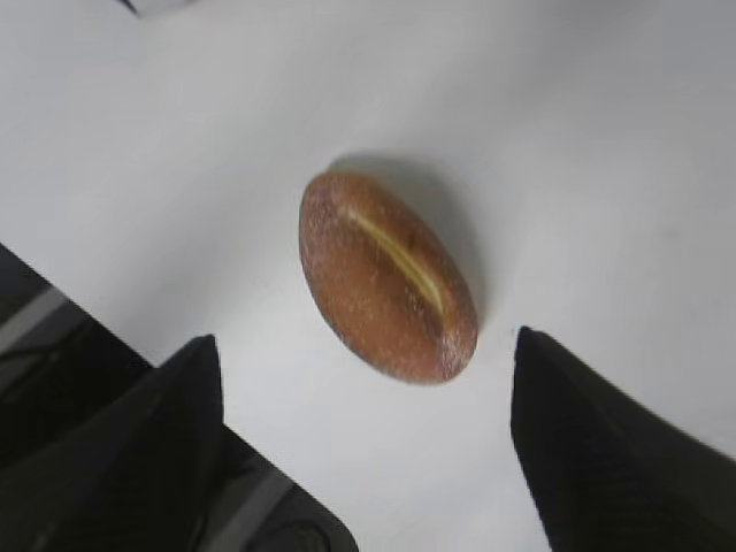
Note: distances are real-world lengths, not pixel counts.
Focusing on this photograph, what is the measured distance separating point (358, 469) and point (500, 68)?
0.228 metres

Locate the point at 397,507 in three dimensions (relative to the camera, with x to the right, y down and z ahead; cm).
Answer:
(1.5, 14.3, 32.1)

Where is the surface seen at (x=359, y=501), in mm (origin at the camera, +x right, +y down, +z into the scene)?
(-7, 141, 324)

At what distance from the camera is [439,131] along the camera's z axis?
0.927ft

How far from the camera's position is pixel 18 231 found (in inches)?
12.90

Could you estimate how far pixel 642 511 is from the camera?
0.069 metres

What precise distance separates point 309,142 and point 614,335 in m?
0.183

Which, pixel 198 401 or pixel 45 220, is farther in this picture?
pixel 45 220

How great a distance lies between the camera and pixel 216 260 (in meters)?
0.312

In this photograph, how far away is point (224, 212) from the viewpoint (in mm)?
307

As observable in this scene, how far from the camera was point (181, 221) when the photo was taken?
31.2cm

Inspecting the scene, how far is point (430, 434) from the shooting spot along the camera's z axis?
0.310 metres

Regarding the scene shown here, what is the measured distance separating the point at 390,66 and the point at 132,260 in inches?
7.00

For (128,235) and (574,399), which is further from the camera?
(128,235)

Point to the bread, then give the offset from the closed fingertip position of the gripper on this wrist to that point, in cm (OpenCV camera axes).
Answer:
[388,277], offset (0.8, -1.6, 11.6)

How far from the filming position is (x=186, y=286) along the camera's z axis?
1.042 feet

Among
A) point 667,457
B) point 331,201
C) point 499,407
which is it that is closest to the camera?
point 667,457

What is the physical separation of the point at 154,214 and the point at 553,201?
0.212m
